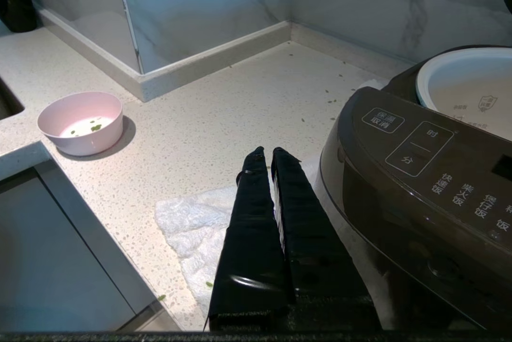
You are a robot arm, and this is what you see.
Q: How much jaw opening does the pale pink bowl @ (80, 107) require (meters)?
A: About 0.115 m, judging by the image.
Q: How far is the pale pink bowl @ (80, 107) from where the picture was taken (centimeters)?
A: The pale pink bowl @ (80, 107) sits about 48.7 cm away.
